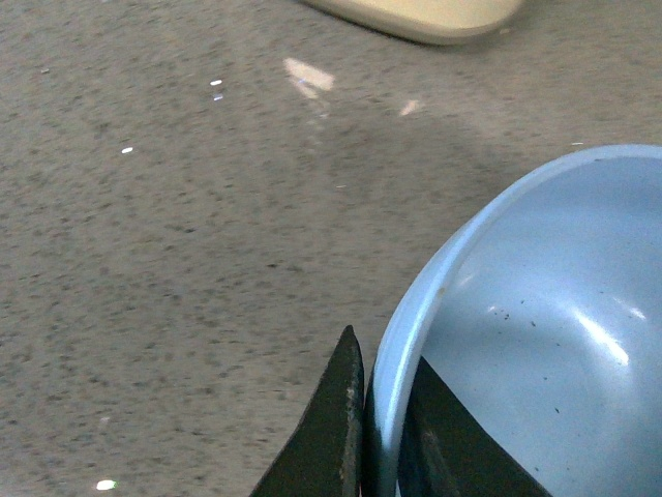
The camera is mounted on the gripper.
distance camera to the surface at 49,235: 17.3 centimeters
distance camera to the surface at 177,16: 21.4 centimeters
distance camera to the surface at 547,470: 12.4 centimeters
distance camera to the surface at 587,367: 13.1 centimeters
